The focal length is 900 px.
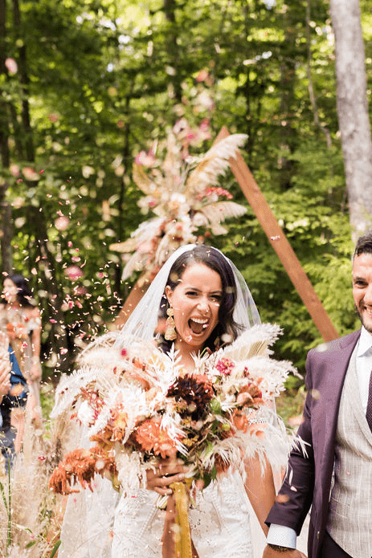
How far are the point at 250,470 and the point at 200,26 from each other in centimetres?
1183

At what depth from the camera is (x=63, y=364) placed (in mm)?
4760

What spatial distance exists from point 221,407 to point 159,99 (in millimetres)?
11957

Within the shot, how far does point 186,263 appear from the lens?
354 cm

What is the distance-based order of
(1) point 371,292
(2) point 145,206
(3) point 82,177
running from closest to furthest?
(1) point 371,292, (2) point 145,206, (3) point 82,177

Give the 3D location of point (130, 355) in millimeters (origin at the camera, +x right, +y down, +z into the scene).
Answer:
(-198, 274, 3256)

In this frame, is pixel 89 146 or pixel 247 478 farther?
pixel 89 146

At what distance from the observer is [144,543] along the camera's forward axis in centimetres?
340

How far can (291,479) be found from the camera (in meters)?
3.31

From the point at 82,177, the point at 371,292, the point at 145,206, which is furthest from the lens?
the point at 82,177

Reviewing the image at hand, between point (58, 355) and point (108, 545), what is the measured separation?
3.46ft

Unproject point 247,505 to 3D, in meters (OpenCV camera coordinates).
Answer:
(0.24, 0.90, 3.53)

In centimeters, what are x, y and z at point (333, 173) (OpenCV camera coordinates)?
(204, -143, 1269)

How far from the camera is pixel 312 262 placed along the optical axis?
12.3 metres

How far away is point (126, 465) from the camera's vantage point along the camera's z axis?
3141mm

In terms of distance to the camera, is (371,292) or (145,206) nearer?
(371,292)

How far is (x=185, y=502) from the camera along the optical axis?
326 cm

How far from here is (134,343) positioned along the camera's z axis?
3334 mm

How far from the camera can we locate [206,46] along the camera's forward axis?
1394 centimetres

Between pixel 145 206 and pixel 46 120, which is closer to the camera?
pixel 145 206

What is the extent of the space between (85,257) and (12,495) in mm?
2228

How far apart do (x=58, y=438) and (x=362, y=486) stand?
7.64 feet

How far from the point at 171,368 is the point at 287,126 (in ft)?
36.9
